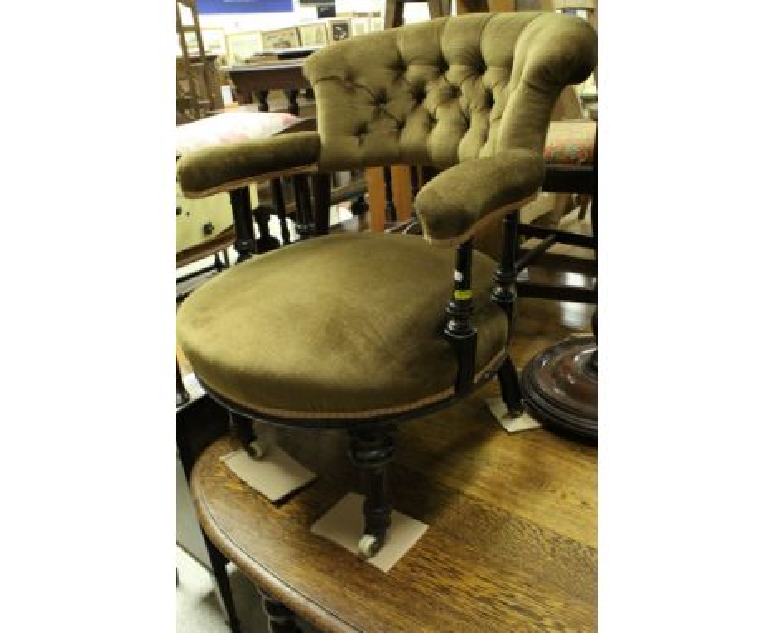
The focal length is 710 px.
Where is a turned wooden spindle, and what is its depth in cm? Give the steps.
Pixel: (462, 318)
Opposite edges: (462, 244), (462, 391)
Size in pixels = 391 - 244 = 147 px
True size: about 21.7 cm
Distance = focal length * true size / size in pixels = 710 * 21.7 / 147 = 104.8 cm
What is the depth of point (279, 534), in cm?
123.9
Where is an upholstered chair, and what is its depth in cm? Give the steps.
Pixel: (386, 285)
Opposite edges: (247, 444), (520, 12)
Size in pixels = sqrt((520 - 247)^2 + (444 - 12)^2) = 511 px
True size: about 84.0 cm
Distance = focal length * true size / size in pixels = 710 * 84.0 / 511 = 116.7 cm
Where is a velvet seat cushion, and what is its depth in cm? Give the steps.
Pixel: (336, 330)
Opposite edges: (181, 343), (502, 314)
Size in pixels = sqrt((502 - 181)^2 + (343 - 314)^2) = 322 px
True size: about 49.7 cm
Distance = focal length * true size / size in pixels = 710 * 49.7 / 322 = 109.6 cm
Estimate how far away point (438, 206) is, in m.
0.92
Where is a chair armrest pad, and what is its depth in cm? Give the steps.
Pixel: (245, 163)
Opposite edges: (178, 179), (318, 144)
Size in pixels = sqrt((318 - 178)^2 + (179 - 144)^2) = 144 px
True size: about 26.6 cm
Distance = focal length * true size / size in pixels = 710 * 26.6 / 144 = 131.2 cm
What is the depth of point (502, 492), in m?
1.30
